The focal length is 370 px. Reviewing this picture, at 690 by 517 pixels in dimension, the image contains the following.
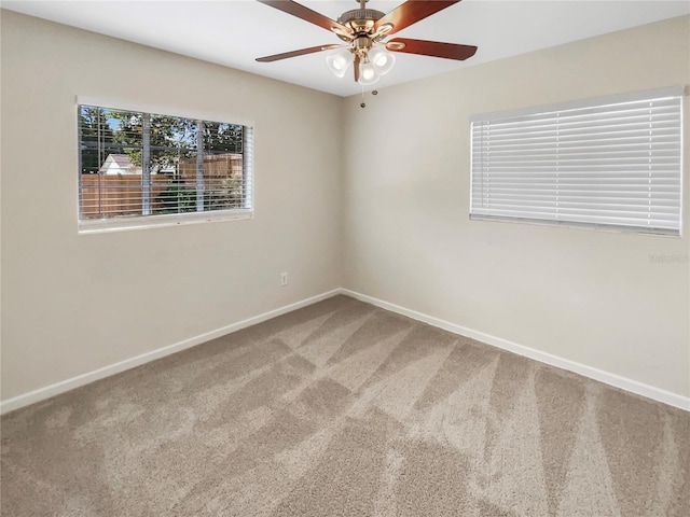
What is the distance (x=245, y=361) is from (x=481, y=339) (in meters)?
1.94

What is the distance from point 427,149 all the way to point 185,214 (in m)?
2.14

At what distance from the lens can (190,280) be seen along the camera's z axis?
3006 mm

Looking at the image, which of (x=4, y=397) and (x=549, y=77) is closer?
(x=4, y=397)

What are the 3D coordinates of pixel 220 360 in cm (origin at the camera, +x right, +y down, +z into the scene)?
(-95, 77, 283)

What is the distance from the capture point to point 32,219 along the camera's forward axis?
221 centimetres

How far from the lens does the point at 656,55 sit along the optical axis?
2.19 metres

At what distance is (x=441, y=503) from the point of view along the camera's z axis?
1584 millimetres

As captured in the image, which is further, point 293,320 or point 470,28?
point 293,320

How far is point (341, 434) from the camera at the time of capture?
2.01m

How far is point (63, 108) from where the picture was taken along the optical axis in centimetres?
226

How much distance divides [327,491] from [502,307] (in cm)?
203

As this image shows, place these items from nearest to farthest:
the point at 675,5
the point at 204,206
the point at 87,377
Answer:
the point at 675,5, the point at 87,377, the point at 204,206

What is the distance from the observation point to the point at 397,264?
3.77 metres

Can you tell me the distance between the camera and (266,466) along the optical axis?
1.78m

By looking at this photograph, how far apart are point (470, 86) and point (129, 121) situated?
8.43ft

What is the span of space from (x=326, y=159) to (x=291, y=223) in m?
0.83

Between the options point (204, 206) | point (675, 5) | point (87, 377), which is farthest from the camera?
point (204, 206)

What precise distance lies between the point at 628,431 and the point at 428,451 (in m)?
1.14

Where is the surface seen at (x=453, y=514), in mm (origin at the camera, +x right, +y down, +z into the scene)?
(446, 1054, 1534)

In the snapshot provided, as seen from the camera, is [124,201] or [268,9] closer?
[268,9]

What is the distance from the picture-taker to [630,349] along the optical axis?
2434 millimetres

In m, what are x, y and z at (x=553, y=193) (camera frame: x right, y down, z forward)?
(1.50, -0.47, 2.68)
